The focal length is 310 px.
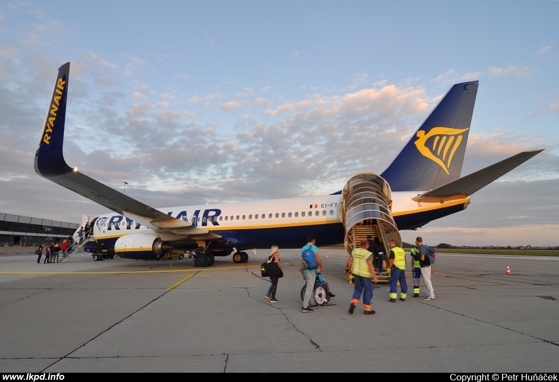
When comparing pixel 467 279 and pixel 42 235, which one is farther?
pixel 42 235

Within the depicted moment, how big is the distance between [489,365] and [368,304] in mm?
2868

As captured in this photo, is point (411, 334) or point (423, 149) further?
point (423, 149)

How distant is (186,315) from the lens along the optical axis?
21.3 feet

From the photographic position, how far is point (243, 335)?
5.06 m

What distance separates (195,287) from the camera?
10.2 m

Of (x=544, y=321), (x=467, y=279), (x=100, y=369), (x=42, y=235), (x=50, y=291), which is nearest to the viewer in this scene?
(x=100, y=369)

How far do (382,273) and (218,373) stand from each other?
10809 mm

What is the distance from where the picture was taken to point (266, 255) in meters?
30.0

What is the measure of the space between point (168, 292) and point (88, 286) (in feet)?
11.8

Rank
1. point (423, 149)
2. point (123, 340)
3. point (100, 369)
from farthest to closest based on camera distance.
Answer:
point (423, 149) > point (123, 340) > point (100, 369)

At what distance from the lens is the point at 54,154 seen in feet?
35.9

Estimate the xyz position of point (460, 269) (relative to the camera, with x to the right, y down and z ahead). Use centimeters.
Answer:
(995, 431, 1720)

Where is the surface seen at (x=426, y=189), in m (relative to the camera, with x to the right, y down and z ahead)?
(6.72, -0.06, 14.35)

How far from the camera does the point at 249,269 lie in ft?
53.6

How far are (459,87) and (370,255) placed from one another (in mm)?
11430

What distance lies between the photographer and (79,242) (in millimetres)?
24172

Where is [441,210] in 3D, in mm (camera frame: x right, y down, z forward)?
(6895, 823, 13281)

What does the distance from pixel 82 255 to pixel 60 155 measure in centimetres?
3065

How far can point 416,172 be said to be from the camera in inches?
575

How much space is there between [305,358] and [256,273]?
10467mm

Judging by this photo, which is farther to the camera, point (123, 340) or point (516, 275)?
point (516, 275)

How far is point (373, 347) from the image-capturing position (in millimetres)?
4445
